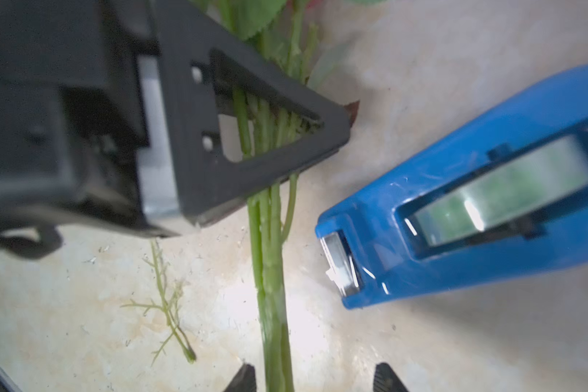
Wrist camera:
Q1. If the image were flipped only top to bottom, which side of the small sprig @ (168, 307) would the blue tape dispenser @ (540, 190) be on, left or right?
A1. right

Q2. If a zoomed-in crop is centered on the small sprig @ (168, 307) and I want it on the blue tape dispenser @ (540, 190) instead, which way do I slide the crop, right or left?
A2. right

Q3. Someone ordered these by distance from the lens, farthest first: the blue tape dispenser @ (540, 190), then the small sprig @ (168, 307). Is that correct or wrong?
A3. wrong

